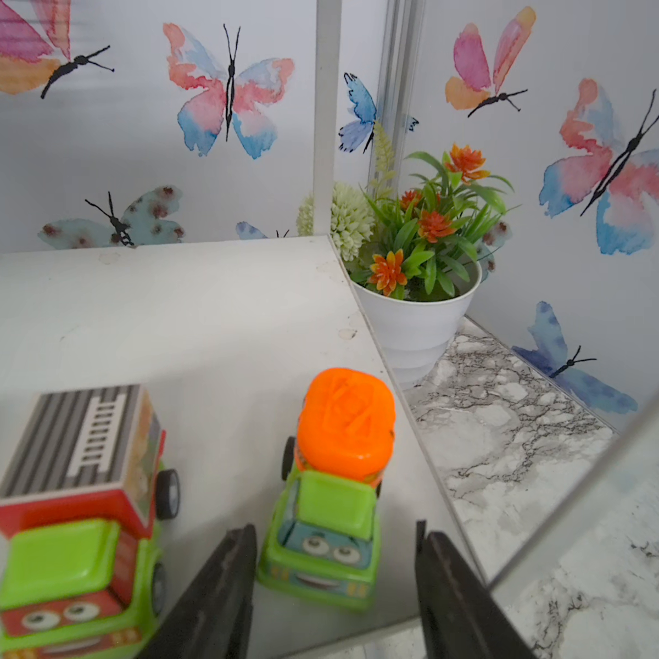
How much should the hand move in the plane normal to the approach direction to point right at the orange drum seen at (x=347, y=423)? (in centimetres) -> right: 0.4 cm; up: 2.9 cm
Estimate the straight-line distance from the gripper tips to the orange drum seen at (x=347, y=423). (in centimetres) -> 3.1 cm
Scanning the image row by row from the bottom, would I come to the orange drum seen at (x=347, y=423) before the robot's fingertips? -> no
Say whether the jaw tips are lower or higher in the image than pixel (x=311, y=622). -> higher
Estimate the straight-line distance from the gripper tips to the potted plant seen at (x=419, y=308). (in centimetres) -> 19.0 cm
